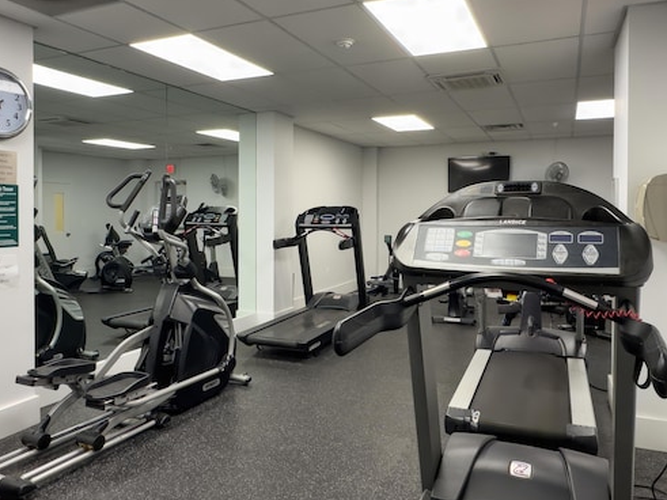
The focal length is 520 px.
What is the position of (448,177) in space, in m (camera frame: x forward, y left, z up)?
(8.74, -1.93, 1.22)

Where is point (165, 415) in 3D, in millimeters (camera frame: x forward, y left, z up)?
(3380, 1088, -1062)

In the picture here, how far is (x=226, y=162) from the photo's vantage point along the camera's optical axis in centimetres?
621

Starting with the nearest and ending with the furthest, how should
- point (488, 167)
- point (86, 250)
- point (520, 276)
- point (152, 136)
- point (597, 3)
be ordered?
1. point (520, 276)
2. point (597, 3)
3. point (86, 250)
4. point (152, 136)
5. point (488, 167)

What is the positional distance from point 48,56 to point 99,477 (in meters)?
2.95

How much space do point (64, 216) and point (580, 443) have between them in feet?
13.7

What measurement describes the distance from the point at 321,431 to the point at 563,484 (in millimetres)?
1709

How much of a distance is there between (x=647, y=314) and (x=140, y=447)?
9.83ft

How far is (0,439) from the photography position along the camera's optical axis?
3129mm

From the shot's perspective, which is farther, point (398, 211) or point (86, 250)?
point (398, 211)

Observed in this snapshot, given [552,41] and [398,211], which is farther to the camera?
[398,211]

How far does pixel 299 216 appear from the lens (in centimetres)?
610

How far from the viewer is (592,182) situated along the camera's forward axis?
793cm

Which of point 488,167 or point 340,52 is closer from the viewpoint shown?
point 340,52

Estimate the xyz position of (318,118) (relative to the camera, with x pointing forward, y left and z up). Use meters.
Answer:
(6.45, 0.19, 1.64)

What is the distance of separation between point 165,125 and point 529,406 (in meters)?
4.59

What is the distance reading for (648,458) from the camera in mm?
2964

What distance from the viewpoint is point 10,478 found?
8.15 ft

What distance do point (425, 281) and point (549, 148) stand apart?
7.33 metres

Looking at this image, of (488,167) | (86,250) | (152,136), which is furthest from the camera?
(488,167)

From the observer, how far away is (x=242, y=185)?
20.4 feet

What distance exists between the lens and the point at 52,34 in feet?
11.1

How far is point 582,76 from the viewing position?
4.50m
